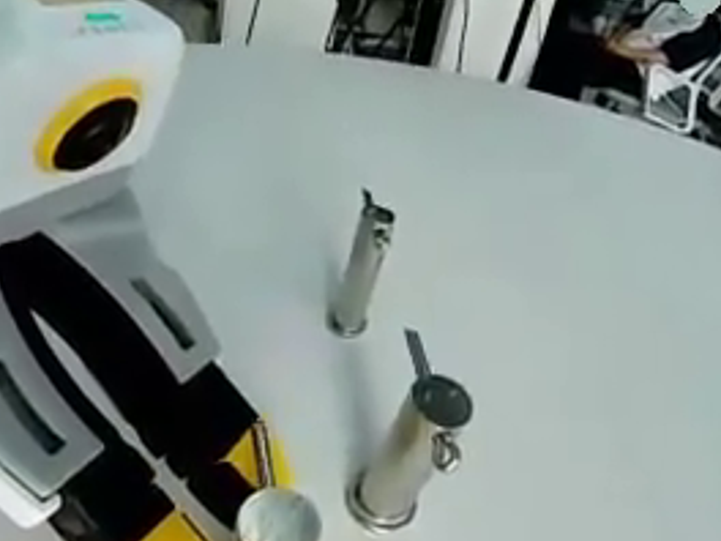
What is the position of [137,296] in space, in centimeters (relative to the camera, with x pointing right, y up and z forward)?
(-6.3, -0.7, 15.5)

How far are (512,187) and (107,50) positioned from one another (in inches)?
14.16

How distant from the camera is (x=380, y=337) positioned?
26.6cm

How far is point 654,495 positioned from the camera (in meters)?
0.23

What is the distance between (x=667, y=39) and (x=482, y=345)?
2.31 metres

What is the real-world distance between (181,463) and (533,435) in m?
0.16

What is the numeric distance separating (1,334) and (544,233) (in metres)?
0.34

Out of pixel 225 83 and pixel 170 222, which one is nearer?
pixel 170 222

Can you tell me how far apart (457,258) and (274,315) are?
0.394 ft

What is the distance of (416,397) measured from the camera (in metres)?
0.16

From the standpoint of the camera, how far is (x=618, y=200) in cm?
45.7

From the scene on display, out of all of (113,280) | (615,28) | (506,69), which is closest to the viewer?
(113,280)

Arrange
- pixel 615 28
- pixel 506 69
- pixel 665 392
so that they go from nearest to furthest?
pixel 665 392
pixel 506 69
pixel 615 28

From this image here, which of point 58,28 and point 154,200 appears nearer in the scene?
point 58,28

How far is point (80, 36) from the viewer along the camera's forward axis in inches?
3.49

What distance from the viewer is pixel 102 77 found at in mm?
97

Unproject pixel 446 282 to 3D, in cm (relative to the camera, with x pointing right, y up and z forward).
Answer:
(4.6, -0.6, 30.9)

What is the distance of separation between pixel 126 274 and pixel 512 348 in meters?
0.19

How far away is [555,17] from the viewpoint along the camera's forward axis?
2.07m

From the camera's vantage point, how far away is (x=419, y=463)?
163mm

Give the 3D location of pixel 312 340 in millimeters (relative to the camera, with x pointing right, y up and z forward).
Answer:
(-21, -31, 254)

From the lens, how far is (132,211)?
0.16 m

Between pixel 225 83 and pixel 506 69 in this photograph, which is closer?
pixel 225 83
